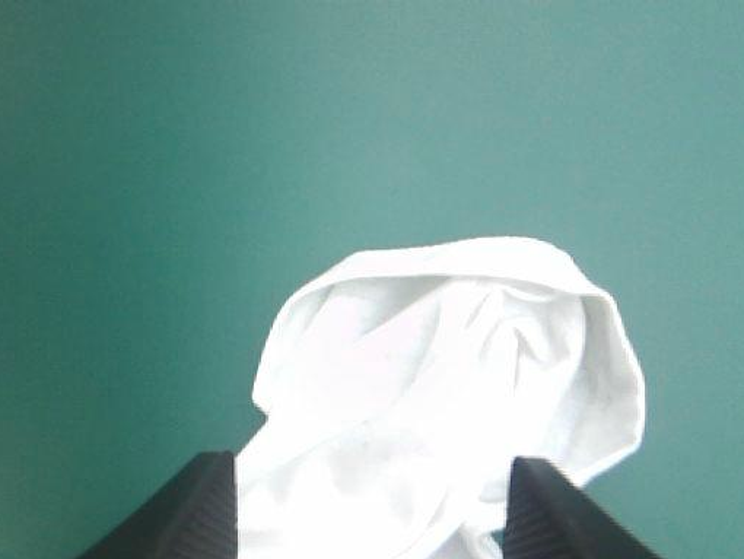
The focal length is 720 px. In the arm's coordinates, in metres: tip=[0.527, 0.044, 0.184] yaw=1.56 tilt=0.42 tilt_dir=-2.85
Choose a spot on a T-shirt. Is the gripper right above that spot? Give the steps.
T-shirt: pixel (438, 367)
Going straight down, the gripper lands at: (407, 437)
Error right in the image: about 0.009 m
Error up in the image: about 0.021 m
Image right, in the arm's axes = (cos(yaw), sin(yaw)) = (cos(1.56), sin(1.56)) = (0.011, 1.000)
Image up, in the arm's axes = (-sin(yaw), cos(yaw)) = (-1.000, 0.011)
Move = error right * image right + error up * image up = 0.009 * (0.011, 1.000) + 0.021 * (-1.000, 0.011) = (-0.021, 0.009) m
Target = tip + move = (0.527, 0.044) + (-0.021, 0.009) = (0.506, 0.053) m
Distance to move = sqrt((-0.021)^2 + 0.009^2) = 0.023 m
Lined up (within 0.02 m)? 0.023 >= 0.02, so no
